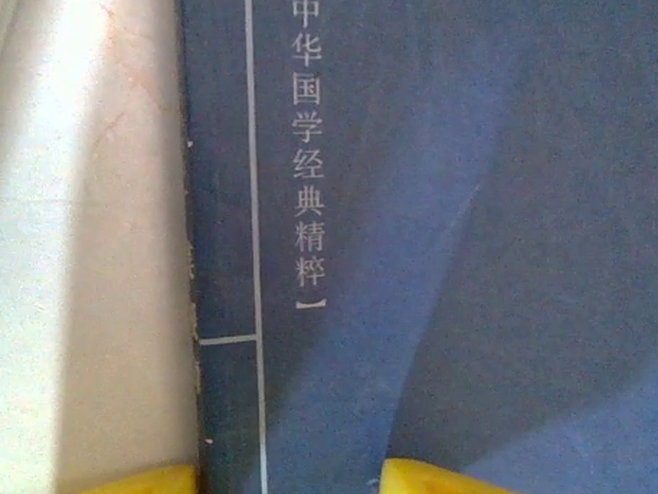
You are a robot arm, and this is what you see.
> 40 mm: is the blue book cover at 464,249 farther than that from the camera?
yes
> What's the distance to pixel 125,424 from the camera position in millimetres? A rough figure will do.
83 mm
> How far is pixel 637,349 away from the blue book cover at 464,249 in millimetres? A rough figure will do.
38 mm
